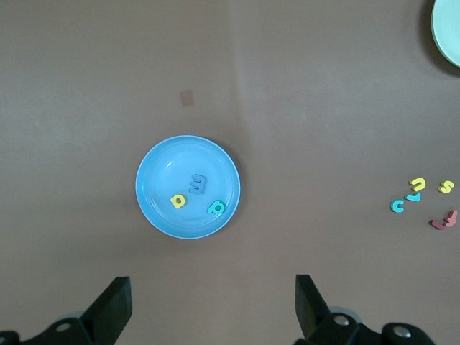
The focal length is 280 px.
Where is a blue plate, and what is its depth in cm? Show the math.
Position in the image: (187, 180)
Endpoints: (136, 187), (240, 187)
Apparent span = 240 - 136 = 104 px
Real span ~ 19.7 cm
Depth = focal length * real span / apparent span = 280 * 19.7 / 104 = 53.0 cm
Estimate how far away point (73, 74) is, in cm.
52.4
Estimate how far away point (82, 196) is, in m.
0.55
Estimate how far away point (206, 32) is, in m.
0.51
